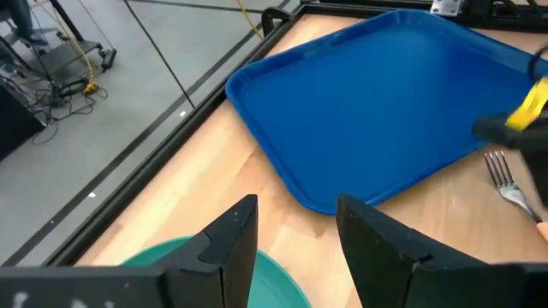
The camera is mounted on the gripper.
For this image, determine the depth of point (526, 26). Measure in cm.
approximately 50.2 centimeters
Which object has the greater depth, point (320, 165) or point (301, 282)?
point (320, 165)
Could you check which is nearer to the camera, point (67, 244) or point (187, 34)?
point (67, 244)
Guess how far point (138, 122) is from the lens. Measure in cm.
approximately 191.4 centimeters
